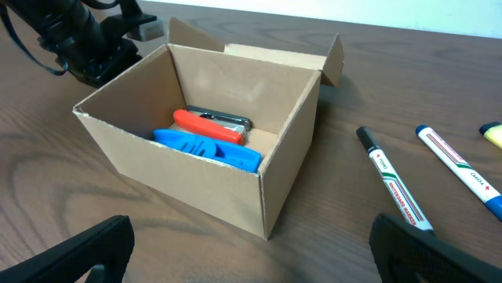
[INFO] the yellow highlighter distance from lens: 28.1 centimeters
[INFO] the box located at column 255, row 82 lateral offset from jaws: 0.6 centimeters to the right
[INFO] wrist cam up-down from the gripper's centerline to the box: 1.2 centimeters up
